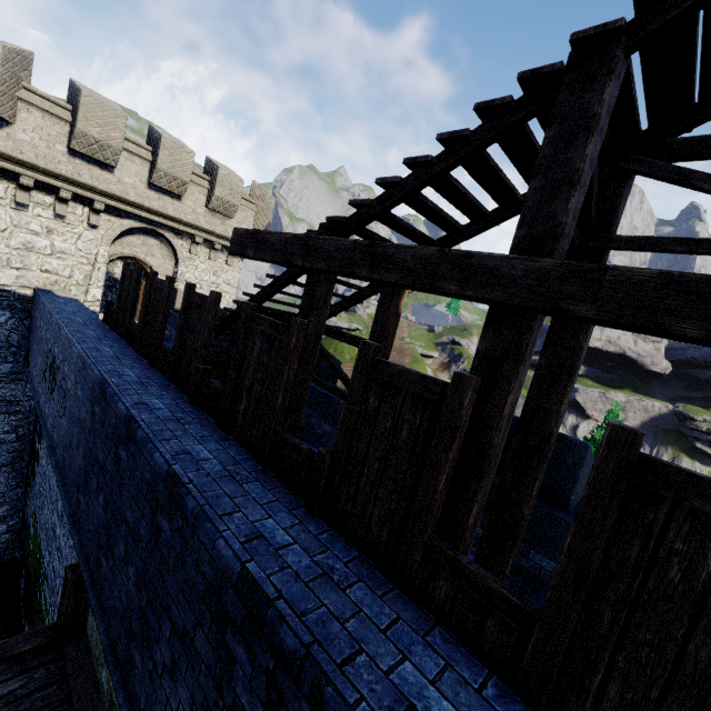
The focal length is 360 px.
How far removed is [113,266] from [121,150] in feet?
35.4

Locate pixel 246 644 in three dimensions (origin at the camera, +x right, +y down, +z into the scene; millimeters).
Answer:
(-733, 1938, 2381)

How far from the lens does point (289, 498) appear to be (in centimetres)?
352

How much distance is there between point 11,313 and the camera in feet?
39.4

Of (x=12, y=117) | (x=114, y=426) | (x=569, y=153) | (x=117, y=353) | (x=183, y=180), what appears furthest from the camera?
(x=183, y=180)

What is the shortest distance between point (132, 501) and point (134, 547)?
1.57 feet

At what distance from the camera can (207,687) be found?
2.66 m

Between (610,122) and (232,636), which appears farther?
(610,122)

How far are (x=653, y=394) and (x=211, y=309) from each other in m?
88.6

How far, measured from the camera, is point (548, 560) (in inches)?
186

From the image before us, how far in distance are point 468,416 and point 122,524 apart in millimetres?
4245

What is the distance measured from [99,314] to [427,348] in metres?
55.2

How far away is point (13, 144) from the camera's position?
35.2 feet

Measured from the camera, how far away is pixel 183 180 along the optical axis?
1447cm

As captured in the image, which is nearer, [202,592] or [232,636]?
[232,636]

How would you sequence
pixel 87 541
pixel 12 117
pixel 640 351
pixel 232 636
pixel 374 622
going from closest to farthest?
1. pixel 374 622
2. pixel 232 636
3. pixel 87 541
4. pixel 12 117
5. pixel 640 351

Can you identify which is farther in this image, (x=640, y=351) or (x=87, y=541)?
(x=640, y=351)

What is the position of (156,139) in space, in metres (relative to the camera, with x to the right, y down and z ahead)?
(-7.64, -8.28, 13.62)

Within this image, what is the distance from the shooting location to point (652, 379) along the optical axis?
215 ft

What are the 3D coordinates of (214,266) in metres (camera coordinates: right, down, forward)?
(-7.00, -4.45, 17.70)

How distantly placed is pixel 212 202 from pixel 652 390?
85.3m

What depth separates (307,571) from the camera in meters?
2.63

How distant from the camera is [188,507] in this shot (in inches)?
123
